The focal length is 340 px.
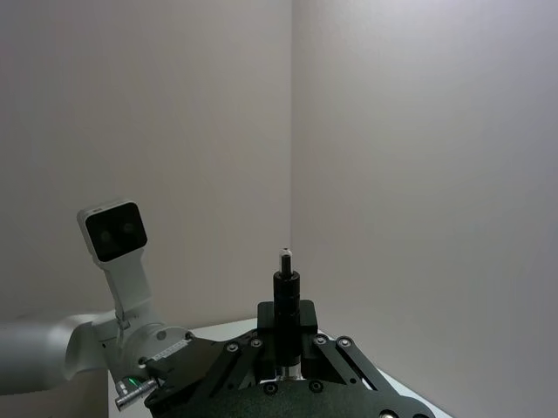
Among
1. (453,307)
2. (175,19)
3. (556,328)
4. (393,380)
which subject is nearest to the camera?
(556,328)

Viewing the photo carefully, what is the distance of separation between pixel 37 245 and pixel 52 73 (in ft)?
1.073

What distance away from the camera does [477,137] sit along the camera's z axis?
48.9cm

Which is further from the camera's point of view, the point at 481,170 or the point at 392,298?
the point at 392,298

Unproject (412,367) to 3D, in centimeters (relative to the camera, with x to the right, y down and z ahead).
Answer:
(24.6, 28.7, 61.6)

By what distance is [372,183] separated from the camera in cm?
66.5

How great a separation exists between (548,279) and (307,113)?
57.3cm

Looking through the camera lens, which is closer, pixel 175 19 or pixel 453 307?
pixel 453 307

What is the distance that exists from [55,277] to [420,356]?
713 mm

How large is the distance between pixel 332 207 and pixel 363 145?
0.162 metres

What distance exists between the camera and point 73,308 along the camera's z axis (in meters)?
0.707

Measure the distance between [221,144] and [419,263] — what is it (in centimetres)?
48.9

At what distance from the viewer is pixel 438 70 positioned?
20.70 inches

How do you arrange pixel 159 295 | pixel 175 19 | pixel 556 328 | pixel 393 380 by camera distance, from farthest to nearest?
pixel 159 295, pixel 175 19, pixel 393 380, pixel 556 328

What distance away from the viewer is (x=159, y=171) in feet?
2.429

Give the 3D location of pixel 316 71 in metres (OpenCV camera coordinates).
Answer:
(0.089, -0.313, 0.779)

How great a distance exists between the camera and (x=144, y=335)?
12.26 inches

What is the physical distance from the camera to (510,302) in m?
0.465

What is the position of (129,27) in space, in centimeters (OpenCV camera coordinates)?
(-29.1, -36.0, 67.2)

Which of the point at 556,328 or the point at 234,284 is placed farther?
the point at 234,284

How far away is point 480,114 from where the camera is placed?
0.481 metres

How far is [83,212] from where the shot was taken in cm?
26.8

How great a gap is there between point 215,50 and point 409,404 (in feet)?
2.596
